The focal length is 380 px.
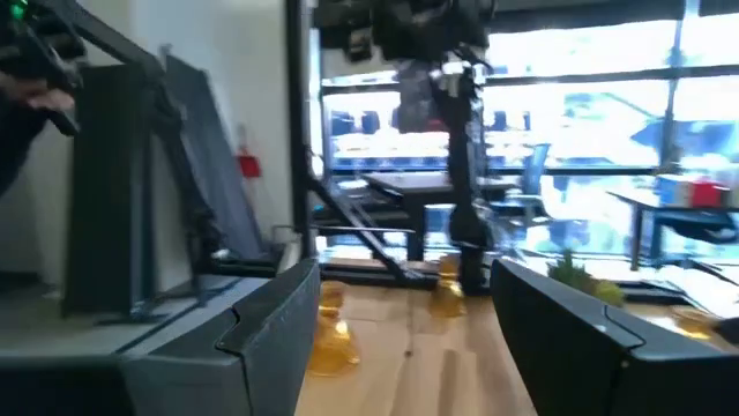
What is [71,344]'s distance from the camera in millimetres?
2256

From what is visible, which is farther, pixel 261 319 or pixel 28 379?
pixel 261 319

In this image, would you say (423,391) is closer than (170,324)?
Yes

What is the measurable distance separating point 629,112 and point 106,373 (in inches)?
159.22

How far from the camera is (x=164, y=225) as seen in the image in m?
3.007

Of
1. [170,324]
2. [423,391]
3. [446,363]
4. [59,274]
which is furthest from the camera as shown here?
[59,274]

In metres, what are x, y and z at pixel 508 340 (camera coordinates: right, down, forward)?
(0.034, 0.034, 0.095)

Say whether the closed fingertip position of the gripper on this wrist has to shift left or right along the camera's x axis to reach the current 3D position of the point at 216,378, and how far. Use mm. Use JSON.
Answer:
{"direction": "left", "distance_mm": 32}

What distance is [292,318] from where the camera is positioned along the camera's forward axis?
0.259 feet

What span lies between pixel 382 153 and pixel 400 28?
10.816 ft

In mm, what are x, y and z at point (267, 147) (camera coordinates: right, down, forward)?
(-1023, -571, 3490)

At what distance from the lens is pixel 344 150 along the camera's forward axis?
3778mm

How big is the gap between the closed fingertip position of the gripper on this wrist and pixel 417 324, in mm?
545

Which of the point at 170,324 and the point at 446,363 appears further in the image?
the point at 170,324

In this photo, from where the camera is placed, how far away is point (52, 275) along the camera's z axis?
305.2 centimetres

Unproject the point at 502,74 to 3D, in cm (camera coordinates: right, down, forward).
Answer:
(117.6, -124.7, 346.8)

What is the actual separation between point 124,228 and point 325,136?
1.932 m

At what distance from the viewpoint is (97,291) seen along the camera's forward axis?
2654 millimetres

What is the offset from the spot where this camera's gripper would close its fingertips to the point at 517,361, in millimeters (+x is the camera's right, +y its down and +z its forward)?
(24, 19, -18)

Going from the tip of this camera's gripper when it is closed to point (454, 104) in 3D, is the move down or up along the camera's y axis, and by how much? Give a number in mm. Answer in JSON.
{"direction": "up", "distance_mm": 193}

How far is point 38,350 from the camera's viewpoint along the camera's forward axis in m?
2.200

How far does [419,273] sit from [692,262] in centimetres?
334.4

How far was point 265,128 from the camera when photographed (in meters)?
3.470

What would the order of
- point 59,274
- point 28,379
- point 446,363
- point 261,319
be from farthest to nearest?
point 59,274, point 446,363, point 261,319, point 28,379

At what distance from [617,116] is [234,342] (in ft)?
13.060

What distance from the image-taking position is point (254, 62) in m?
3.385

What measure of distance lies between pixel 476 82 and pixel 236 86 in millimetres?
3324
